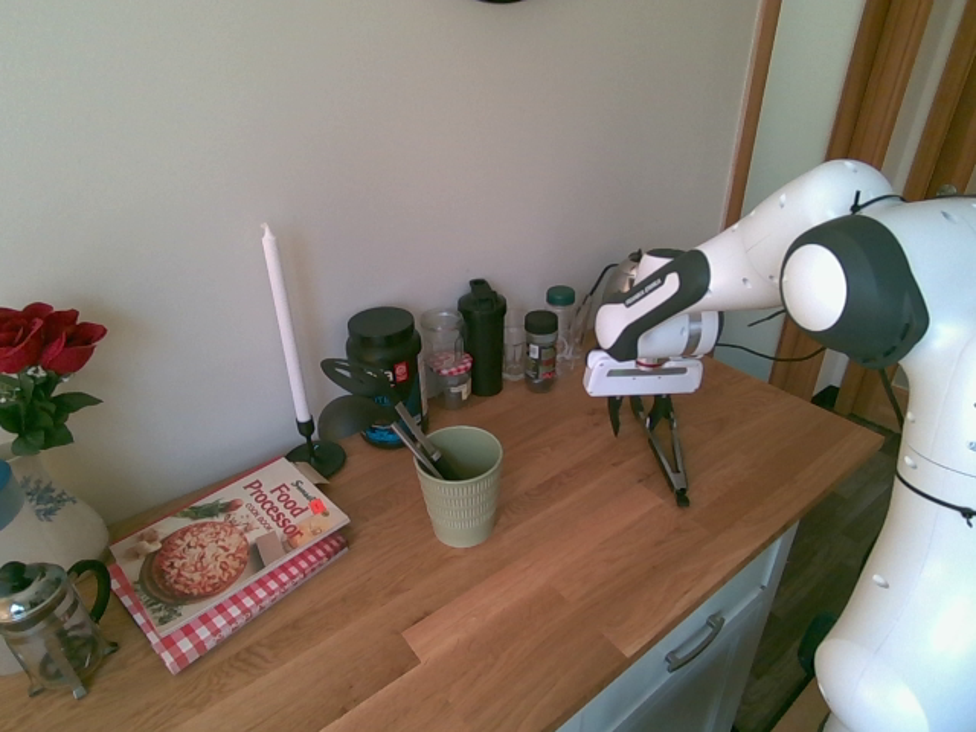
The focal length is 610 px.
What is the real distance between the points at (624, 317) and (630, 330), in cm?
2.0
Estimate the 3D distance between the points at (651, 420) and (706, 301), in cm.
44.7
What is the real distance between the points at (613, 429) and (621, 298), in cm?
33.3
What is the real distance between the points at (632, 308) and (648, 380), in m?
0.264
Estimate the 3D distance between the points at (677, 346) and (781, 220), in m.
0.294
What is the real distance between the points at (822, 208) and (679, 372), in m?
0.507
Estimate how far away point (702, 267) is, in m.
0.666
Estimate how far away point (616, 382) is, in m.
1.008
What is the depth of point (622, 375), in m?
1.004
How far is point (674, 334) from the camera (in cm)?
82.8
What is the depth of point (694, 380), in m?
1.020
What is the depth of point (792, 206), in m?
0.555
